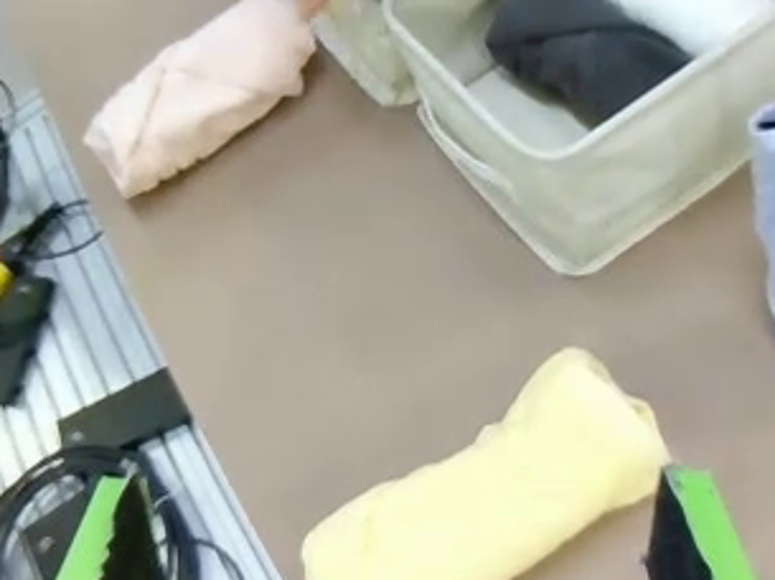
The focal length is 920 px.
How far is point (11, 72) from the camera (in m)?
2.443
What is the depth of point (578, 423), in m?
0.517
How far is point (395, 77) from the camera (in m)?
0.759
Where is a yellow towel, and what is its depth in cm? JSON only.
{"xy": [402, 558], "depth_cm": 50.0}
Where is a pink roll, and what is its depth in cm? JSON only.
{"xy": [217, 80], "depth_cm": 76.3}
